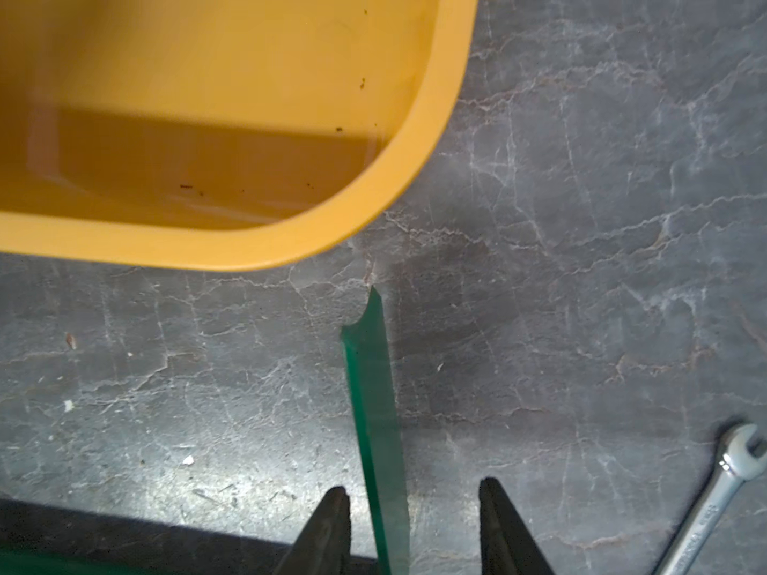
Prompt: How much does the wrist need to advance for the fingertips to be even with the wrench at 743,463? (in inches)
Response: 1.8

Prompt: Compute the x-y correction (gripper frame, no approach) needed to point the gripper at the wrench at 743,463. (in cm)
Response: right 13.5, down 3.0

